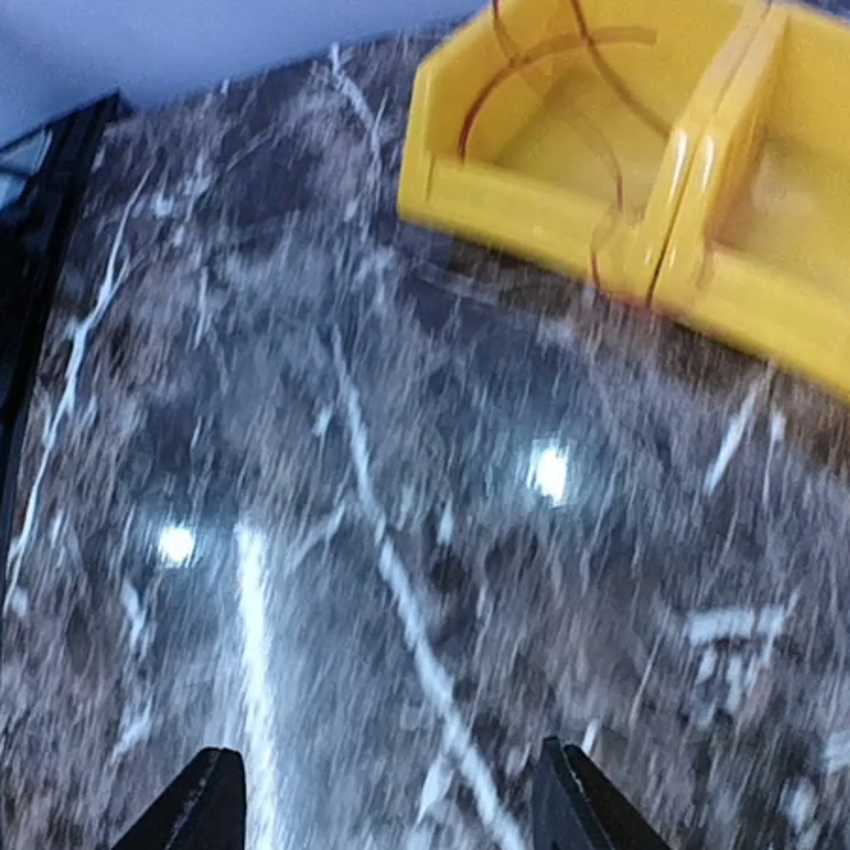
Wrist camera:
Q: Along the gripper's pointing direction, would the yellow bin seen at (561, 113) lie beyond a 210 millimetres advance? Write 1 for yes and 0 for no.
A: 1
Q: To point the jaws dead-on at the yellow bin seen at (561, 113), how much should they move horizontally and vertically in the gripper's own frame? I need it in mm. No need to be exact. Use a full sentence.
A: It's 95 millimetres to the right and 121 millimetres up in the gripper's frame.
